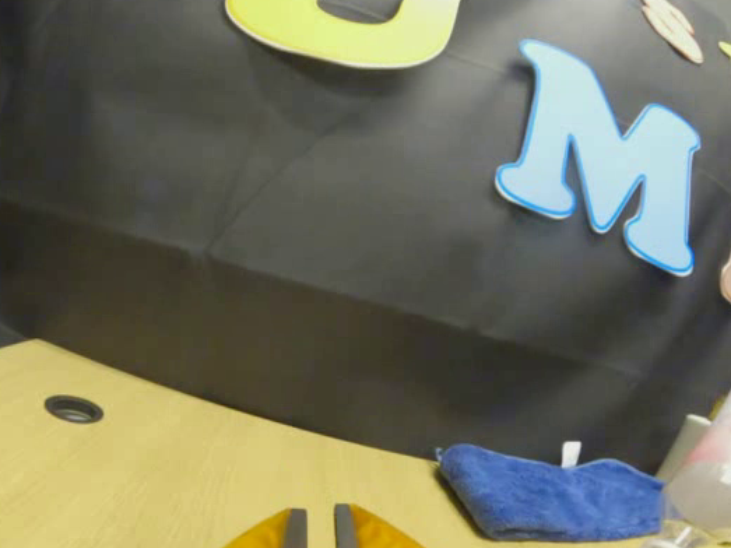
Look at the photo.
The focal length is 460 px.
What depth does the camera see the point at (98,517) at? I'd estimate 198 millimetres.
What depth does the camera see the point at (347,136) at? I'd estimate 523 millimetres.
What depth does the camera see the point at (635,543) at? I'd estimate 366 millimetres.
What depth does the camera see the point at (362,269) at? I'd estimate 521 millimetres.
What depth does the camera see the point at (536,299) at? I'd estimate 549 millimetres.
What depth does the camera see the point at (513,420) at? I'd estimate 545 millimetres.
